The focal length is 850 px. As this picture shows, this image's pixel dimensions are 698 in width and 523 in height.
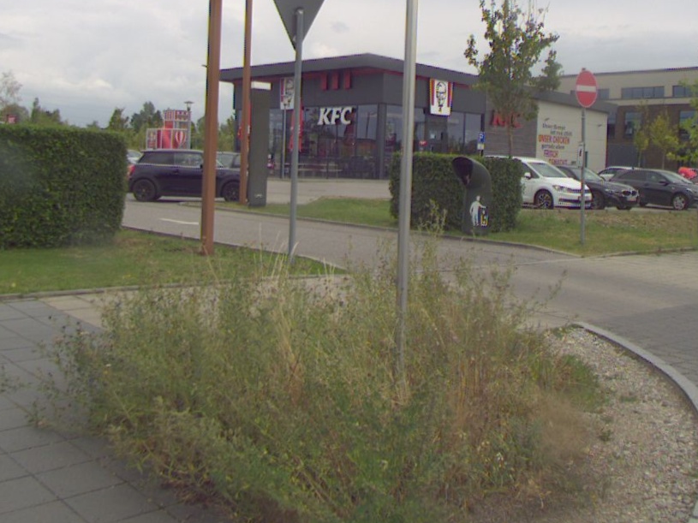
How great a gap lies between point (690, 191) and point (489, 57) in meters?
16.9

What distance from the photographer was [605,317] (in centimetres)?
817

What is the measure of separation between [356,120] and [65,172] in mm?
37579

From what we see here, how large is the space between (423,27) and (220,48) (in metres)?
7.30

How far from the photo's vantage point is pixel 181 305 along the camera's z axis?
289 inches

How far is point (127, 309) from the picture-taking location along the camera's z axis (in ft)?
23.3

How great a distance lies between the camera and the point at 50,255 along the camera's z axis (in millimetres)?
9754

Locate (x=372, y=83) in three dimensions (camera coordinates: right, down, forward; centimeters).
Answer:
(131, -945, 4615)

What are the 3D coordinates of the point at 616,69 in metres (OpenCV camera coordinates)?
(23.97, -16.64, 76.45)

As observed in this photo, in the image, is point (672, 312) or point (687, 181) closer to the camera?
point (672, 312)

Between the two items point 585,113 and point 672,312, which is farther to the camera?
point 585,113

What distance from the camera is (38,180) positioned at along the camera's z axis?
34.3ft

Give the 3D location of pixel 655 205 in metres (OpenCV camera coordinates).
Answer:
(11.60, -2.13, 32.87)

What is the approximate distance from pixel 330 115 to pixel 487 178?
34.6 m

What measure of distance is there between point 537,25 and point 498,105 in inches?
72.0

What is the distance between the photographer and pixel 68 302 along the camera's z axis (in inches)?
283

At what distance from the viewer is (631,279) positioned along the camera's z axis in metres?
10.9

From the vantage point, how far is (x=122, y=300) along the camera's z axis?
739 cm

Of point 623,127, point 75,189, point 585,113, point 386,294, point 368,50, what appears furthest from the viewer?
point 623,127

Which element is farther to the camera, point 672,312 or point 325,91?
point 325,91

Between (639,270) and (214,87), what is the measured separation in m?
6.12

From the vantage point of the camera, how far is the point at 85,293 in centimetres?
764

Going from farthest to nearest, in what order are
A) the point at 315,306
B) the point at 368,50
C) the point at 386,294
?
the point at 368,50, the point at 315,306, the point at 386,294
